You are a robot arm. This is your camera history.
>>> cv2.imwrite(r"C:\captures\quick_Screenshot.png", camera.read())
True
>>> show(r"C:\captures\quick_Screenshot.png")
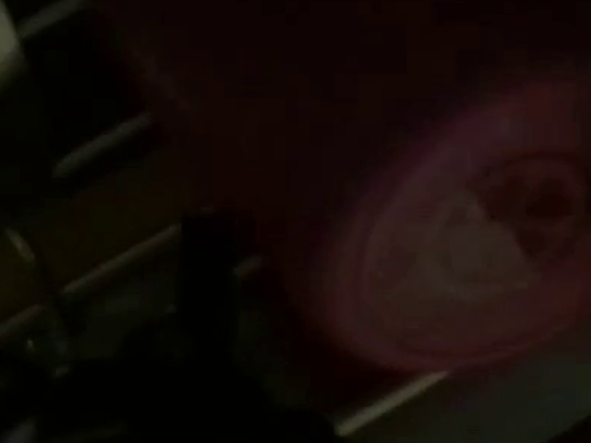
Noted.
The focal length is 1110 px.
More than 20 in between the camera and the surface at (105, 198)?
nope
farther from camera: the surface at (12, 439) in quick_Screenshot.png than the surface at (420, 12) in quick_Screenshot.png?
nope
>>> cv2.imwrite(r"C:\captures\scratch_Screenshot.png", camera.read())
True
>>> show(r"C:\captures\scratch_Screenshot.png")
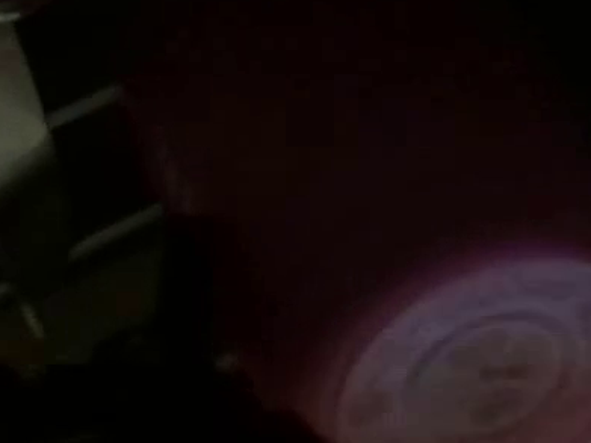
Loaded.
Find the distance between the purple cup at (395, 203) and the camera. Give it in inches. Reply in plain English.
Approximately 5.7 in.
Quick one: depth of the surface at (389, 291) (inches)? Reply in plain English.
It's 5.5 in away.
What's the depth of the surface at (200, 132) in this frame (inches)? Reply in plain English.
6.6 in or so.
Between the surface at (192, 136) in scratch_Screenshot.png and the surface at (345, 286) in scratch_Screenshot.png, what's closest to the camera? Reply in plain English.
The surface at (345, 286) in scratch_Screenshot.png is nearer.
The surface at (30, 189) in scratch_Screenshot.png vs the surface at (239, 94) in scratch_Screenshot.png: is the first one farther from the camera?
yep
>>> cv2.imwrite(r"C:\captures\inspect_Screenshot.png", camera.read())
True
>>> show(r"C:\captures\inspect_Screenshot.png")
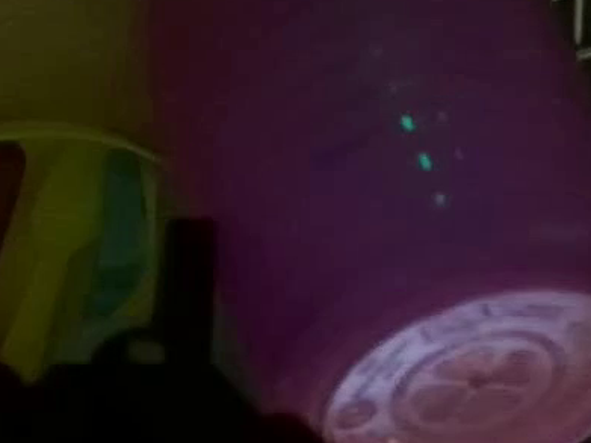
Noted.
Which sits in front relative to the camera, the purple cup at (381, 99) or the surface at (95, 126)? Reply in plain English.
The purple cup at (381, 99).
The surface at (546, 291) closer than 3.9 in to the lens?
nope
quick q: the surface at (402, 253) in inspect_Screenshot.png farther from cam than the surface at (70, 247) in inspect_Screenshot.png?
nope
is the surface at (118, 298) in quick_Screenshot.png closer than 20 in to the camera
yep
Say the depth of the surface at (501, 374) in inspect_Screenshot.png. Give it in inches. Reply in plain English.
6.0 in, roughly.
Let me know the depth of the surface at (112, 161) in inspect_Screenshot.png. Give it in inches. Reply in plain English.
Its depth is about 16.2 in.
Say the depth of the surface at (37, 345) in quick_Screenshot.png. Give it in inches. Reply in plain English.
The camera is 8.2 in from the surface at (37, 345) in quick_Screenshot.png.
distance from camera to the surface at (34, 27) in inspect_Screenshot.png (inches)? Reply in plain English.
Depth: 14.6 in.
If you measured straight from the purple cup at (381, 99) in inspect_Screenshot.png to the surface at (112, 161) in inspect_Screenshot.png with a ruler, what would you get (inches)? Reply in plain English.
It comes to 10.7 in.
